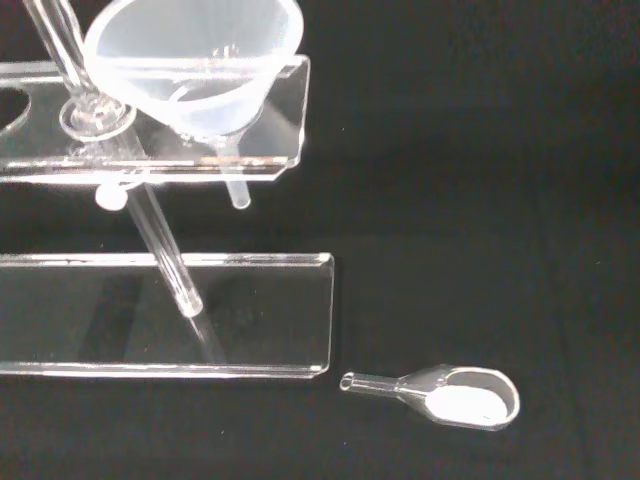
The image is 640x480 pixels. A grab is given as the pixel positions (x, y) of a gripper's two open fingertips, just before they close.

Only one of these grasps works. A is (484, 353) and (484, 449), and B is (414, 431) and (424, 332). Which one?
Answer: A

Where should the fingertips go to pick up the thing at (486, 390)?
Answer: [[465, 416], [468, 362]]

